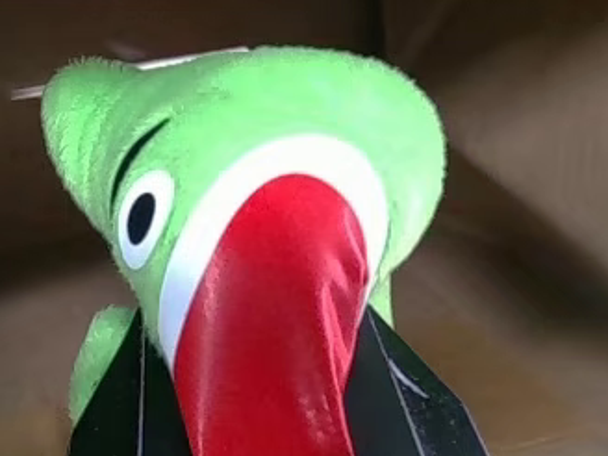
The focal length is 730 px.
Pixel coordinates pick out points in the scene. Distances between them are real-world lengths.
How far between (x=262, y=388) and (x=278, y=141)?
2.4 cm

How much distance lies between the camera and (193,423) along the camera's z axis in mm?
62

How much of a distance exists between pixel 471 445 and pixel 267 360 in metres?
0.022

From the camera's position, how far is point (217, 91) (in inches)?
3.32

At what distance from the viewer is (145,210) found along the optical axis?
0.254ft

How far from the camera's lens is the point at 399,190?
81mm

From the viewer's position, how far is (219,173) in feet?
0.232

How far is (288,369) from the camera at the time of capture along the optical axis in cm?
6.2

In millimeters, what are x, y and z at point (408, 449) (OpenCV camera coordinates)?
(9, 19, 65)

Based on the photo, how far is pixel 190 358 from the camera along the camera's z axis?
64mm

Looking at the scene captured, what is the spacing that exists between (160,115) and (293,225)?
0.105ft

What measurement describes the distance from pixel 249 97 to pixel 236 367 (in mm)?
32

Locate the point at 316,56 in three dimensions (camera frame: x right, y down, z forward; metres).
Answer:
(0.001, -0.020, 0.090)

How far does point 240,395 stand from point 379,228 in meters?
0.023

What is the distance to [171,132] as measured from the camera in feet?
0.268

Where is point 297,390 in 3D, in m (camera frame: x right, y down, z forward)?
(-0.001, 0.013, 0.061)

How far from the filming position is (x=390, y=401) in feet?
0.227
